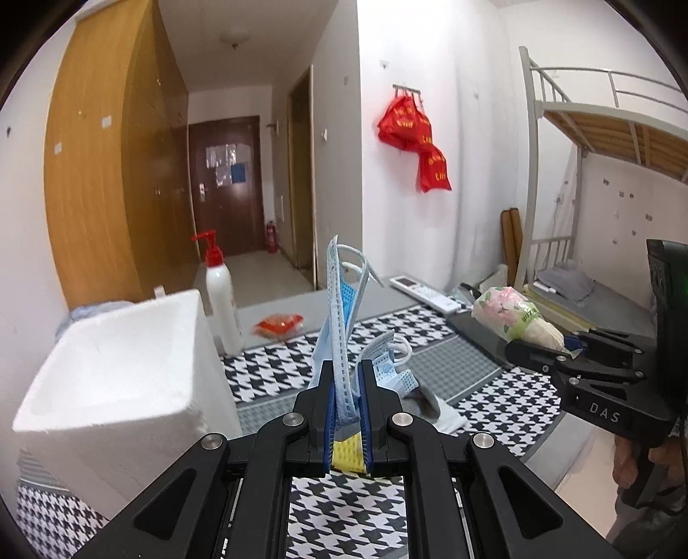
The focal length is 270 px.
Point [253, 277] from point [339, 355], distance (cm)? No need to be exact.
290 cm
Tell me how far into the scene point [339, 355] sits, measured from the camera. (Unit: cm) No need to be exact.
11 cm
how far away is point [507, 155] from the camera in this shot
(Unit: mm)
1683 mm
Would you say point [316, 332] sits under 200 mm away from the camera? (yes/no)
no
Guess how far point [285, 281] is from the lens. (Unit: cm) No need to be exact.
268 cm
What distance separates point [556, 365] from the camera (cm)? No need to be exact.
13 cm
